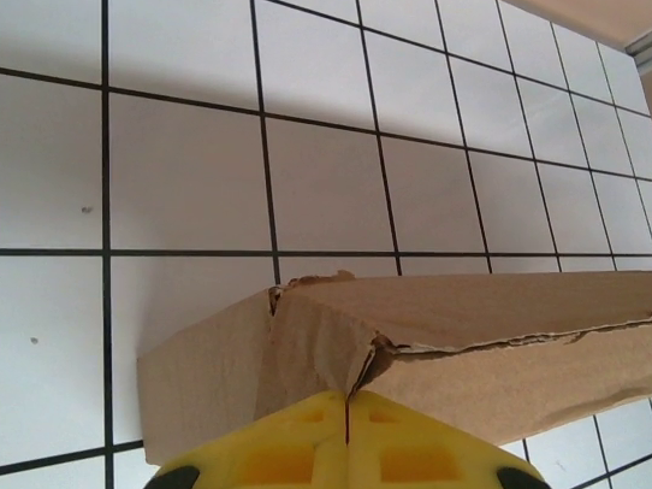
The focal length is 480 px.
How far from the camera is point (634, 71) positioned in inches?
26.21

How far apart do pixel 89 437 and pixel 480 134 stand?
394 millimetres

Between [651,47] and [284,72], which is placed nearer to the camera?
[284,72]

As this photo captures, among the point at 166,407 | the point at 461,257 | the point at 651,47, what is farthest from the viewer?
the point at 651,47

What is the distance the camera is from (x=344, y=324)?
0.100m

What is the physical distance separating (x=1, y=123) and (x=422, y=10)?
0.370 m

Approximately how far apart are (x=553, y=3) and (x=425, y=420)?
26.19 inches

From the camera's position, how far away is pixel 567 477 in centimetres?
38.6

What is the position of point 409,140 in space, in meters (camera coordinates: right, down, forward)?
(0.070, -0.087, 0.397)

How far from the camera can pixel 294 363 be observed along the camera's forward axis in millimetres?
119

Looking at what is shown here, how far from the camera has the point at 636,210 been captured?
0.563 meters

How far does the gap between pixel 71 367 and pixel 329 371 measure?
0.610 feet

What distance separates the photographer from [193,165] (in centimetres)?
29.6

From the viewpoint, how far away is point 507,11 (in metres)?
0.531

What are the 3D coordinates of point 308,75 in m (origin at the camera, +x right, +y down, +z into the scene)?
(-0.013, -0.129, 0.361)

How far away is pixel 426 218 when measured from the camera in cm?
38.4

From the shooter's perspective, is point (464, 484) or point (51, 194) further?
point (51, 194)

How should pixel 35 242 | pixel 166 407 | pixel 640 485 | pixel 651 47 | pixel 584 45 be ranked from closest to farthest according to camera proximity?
pixel 166 407 < pixel 35 242 < pixel 640 485 < pixel 584 45 < pixel 651 47

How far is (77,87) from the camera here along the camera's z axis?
0.273 metres

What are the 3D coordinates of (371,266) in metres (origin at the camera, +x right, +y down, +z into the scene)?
(0.033, 0.016, 0.344)

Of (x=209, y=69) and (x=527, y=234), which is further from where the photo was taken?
(x=527, y=234)

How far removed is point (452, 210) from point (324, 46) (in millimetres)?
170

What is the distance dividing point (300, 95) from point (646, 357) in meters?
0.270
